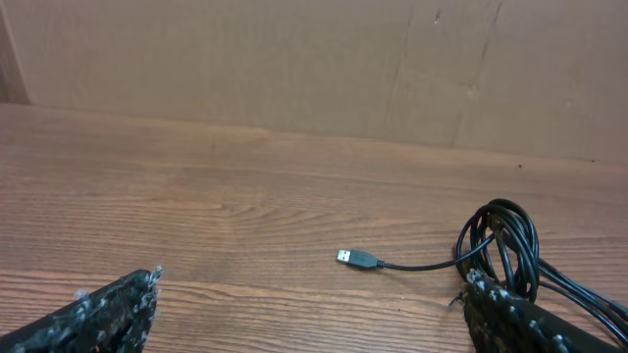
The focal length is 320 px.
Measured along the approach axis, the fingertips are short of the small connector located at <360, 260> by 18.7 cm.
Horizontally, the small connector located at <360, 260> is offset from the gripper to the right.
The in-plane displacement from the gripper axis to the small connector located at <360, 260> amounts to 4.7 cm right and 14.9 cm down.
